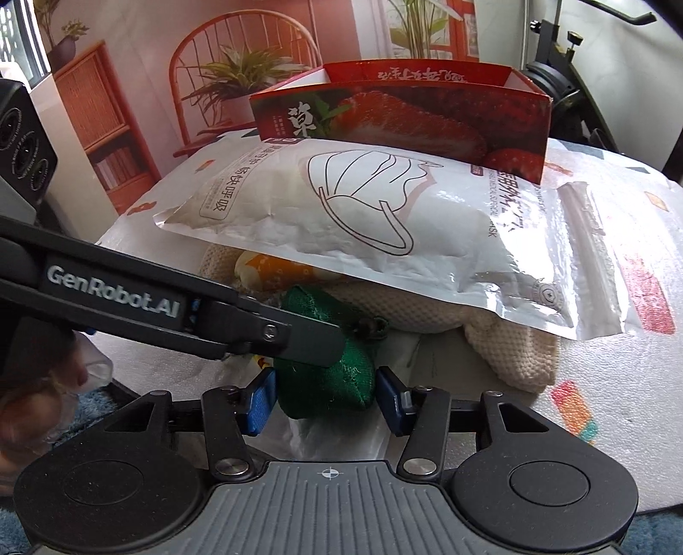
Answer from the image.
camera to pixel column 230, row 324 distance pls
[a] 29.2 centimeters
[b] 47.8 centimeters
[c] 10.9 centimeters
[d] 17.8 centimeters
c
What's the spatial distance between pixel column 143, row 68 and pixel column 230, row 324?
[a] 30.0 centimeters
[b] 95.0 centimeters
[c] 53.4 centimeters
b
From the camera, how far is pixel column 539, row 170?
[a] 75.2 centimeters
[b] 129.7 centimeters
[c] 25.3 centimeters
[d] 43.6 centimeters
c
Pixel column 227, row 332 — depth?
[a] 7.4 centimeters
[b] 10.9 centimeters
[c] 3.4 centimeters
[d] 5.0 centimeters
b
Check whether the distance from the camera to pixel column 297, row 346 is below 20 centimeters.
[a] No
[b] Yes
b
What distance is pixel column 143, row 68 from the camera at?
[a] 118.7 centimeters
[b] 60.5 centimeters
b
